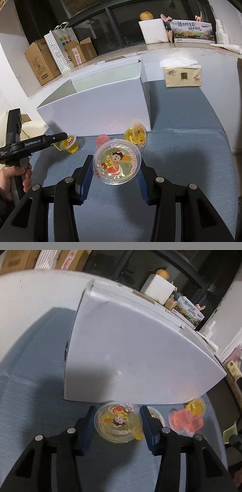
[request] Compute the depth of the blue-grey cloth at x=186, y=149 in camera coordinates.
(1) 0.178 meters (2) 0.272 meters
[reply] 1
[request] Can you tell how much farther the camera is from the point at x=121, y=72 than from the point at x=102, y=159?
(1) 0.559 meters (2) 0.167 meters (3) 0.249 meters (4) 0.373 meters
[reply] 3
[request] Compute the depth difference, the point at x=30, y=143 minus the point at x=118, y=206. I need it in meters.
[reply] 0.022 meters
